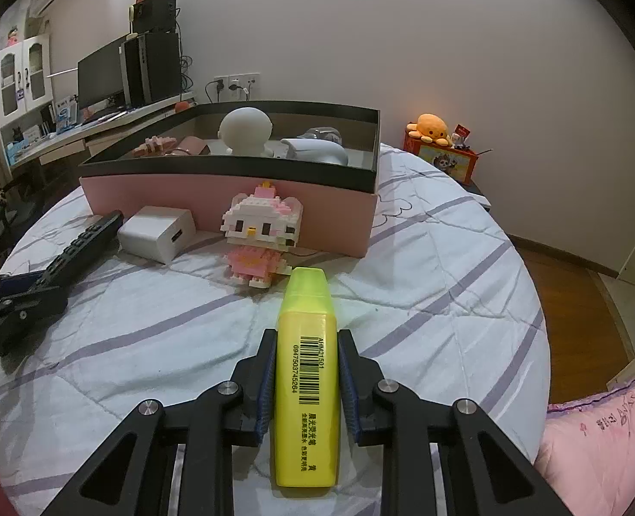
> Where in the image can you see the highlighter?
307,377
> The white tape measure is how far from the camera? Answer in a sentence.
No white tape measure in view, so I can't say.
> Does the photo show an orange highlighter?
No
